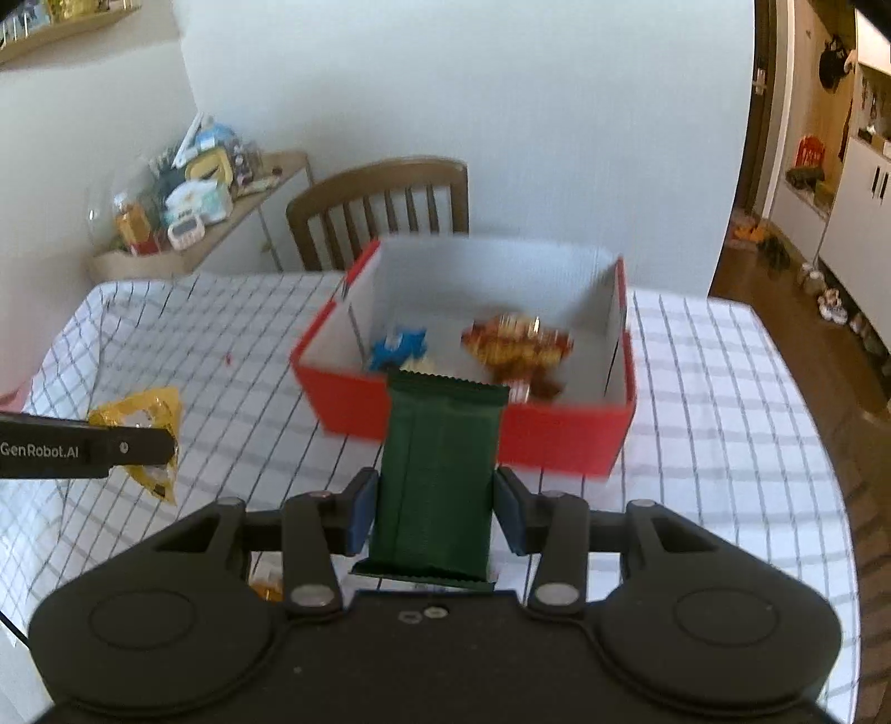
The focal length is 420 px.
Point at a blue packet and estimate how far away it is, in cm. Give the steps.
Pixel: (399, 346)
Opposite edges: (371, 349), (426, 348)
Size in the image = sqrt((426 - 371)^2 + (349 - 348)^2) = 55 px
Actual size: about 5.7 cm
Distance = focal length * actual size / size in the image = 420 * 5.7 / 55 = 43.5 cm
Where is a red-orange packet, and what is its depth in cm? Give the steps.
Pixel: (514, 347)
Opposite edges: (461, 334), (571, 350)
Size in the image = sqrt((571 - 461)^2 + (350 - 334)^2) = 111 px
Actual size: about 10.5 cm
Distance = focal length * actual size / size in the image = 420 * 10.5 / 111 = 39.7 cm
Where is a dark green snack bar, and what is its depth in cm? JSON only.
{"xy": [439, 474], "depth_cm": 13.6}
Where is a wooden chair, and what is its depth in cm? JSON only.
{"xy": [385, 205], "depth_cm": 99.9}
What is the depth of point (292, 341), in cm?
52.3
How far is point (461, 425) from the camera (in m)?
0.143
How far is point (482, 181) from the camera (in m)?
1.083
